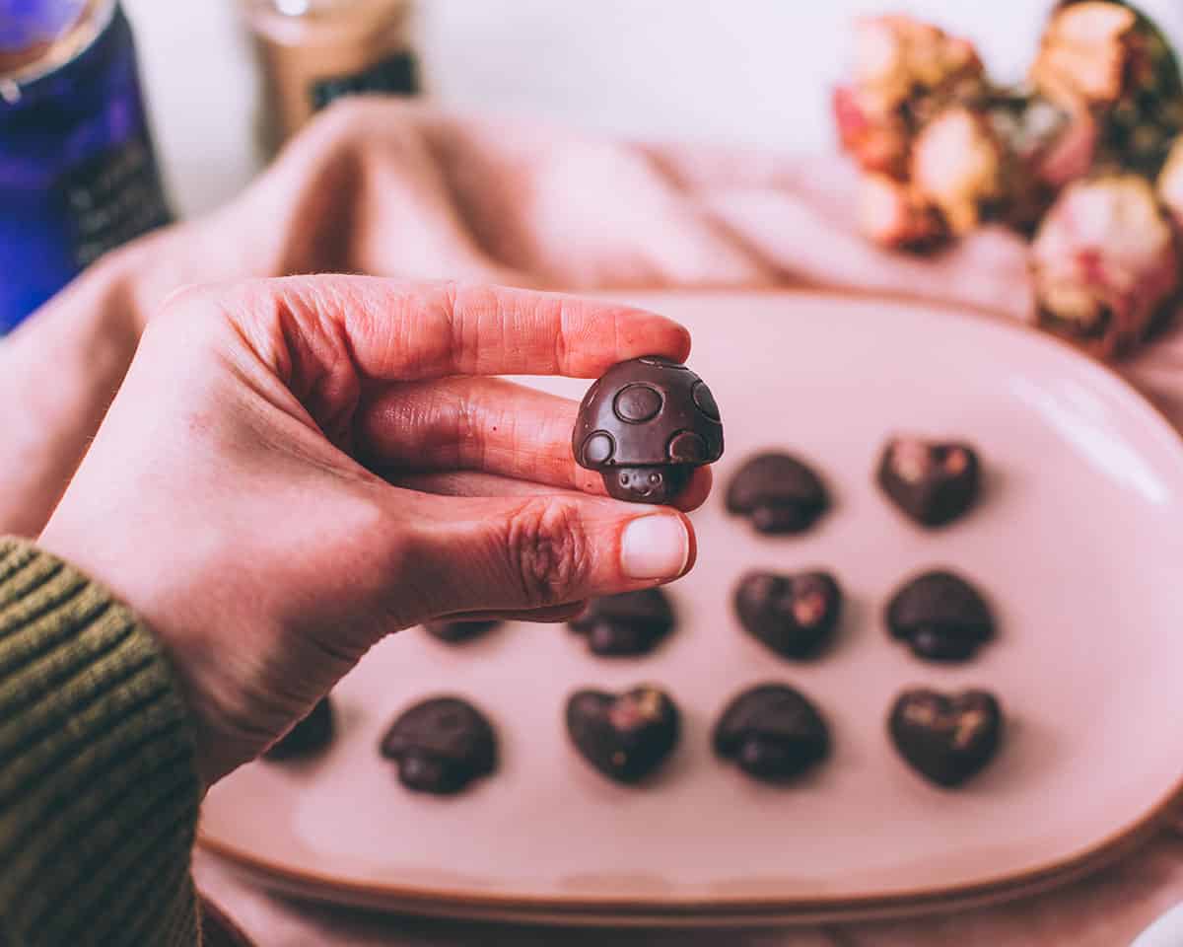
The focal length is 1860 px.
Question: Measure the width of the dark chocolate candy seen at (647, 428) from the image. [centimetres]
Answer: 2.4

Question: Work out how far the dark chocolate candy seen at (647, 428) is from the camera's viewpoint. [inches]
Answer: 11.7

